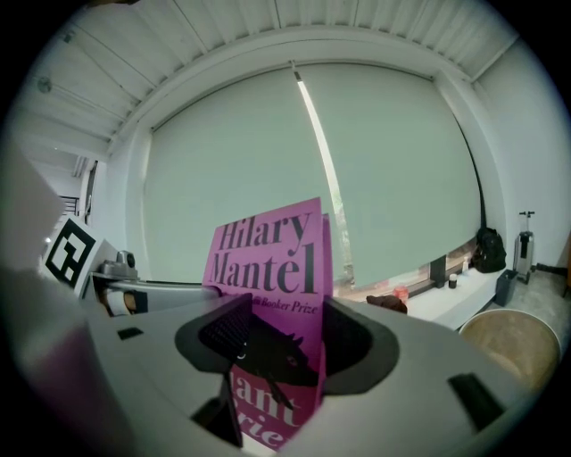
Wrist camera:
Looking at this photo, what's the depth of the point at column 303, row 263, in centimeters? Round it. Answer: Roughly 10 centimeters.
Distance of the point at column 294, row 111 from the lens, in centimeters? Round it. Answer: Looks like 76 centimeters.
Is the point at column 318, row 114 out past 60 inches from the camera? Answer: no
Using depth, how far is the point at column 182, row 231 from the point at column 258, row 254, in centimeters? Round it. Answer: Straight line: 110 centimeters.
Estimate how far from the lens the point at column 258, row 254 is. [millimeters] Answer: Somewhere near 110 millimeters.
